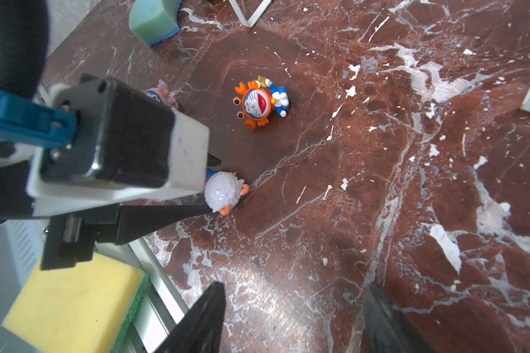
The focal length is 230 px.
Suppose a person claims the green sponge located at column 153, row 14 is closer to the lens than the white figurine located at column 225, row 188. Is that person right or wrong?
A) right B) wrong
B)
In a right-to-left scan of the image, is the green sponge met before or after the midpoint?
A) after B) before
A)
